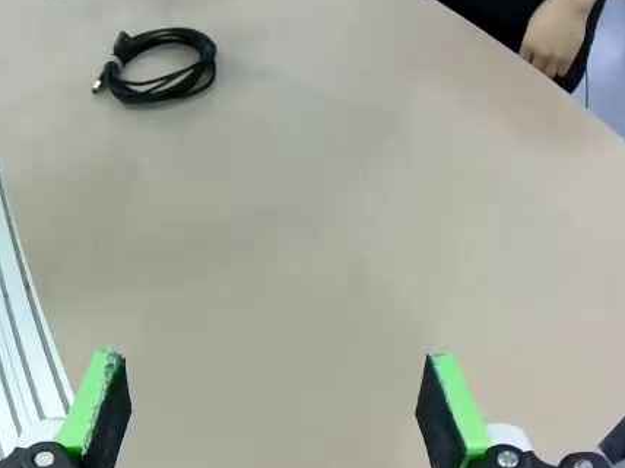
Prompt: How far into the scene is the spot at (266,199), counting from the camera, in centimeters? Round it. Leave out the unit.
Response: 46

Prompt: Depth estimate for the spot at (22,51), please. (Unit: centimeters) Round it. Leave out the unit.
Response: 61

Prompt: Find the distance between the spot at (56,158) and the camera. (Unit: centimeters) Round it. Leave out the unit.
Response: 49

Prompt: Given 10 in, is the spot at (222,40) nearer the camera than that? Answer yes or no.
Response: No

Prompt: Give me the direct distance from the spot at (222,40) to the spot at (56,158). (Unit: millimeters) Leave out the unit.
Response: 251

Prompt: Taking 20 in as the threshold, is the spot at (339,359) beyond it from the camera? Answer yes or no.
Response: No

